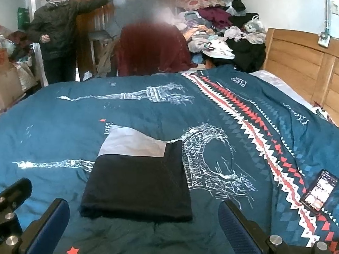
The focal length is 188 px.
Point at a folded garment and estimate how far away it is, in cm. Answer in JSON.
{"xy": [139, 183], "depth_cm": 45.1}
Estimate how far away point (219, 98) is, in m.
0.870
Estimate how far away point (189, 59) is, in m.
1.506
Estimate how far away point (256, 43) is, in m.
1.141
